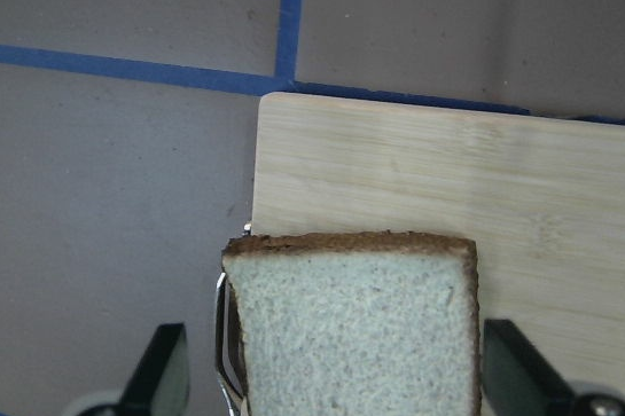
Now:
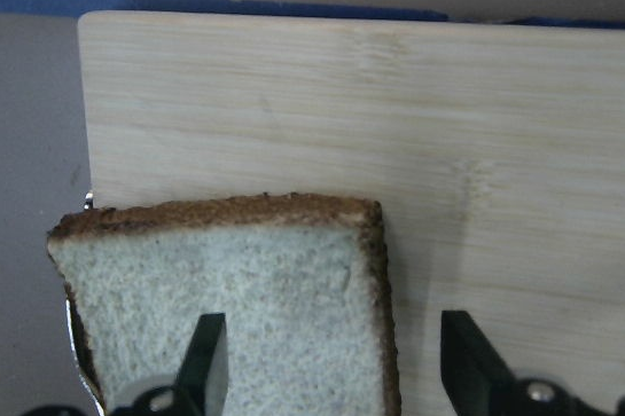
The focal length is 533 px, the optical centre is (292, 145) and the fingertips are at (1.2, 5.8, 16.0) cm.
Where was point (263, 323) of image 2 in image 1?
[382, 327]
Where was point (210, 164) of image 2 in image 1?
[347, 207]
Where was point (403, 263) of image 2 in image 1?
[489, 287]
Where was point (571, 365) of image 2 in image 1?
[614, 372]
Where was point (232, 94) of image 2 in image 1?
[370, 157]
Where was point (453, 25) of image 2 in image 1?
[536, 119]
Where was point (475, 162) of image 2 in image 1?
[548, 216]
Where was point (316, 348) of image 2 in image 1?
[422, 349]
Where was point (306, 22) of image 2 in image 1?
[430, 111]
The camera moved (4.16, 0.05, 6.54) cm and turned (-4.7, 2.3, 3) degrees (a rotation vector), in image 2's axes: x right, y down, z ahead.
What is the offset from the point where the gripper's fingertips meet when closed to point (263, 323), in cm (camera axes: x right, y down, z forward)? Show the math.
In image 1: (382, 327)
Lens distortion: small
With the camera's turn undone = (382, 327) rotated by (4.7, -2.3, -3) degrees = (366, 274)
Disparity in x = 366 - 263 = 103 px
Pixels from centre = 366 - 292 = 74 px
Depth = (focal length * move right - pixels from centre * move ahead) / disparity = (533 * 4.16 - 74 * 6.54) / 103 = (2217.28 - 483.96) / 103 = 1733.32 / 103 = 16.8 cm
Right of the camera = (x - centre x) * depth / focal length = (263 - 292) * 16.8 / 533 = -0.9 cm
Down from the camera = (y - centre y) * depth / focal length = (323 - 145) * 16.8 / 533 = 5.6 cm
Offset = (right, down, depth) - fingertips = (-0.9, 5.6, 16.8) - (1.2, 5.8, 16.0) = (-2.1, -0.2, 0.8) cm
Between the fingers? maybe
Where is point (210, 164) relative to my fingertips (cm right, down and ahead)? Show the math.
In image 1: (347, 207)
Lens distortion: small
With the camera's turn undone = (347, 207) rotated by (4.7, -2.3, -3) degrees = (327, 161)
Disparity in x = 327 - 210 = 117 px
Pixels from centre = 327 - 292 = 35 px
Depth = (focal length * move right - pixels from centre * move ahead) / disparity = (533 * 4.16 - 35 * 6.54) / 117 = (2217.28 - 228.9) / 117 = 1988.38 / 117 = 17.0 cm
Right of the camera = (x - centre x) * depth / focal length = (210 - 292) * 17.0 / 533 = -2.6 cm
Down from the camera = (y - centre y) * depth / focal length = (164 - 145) * 17.0 / 533 = 0.6 cm
Offset = (right, down, depth) - fingertips = (-2.6, 0.6, 17.0) - (1.2, 5.8, 16.0) = (-3.8, -5.2, 1.0) cm
Between the fingers? no
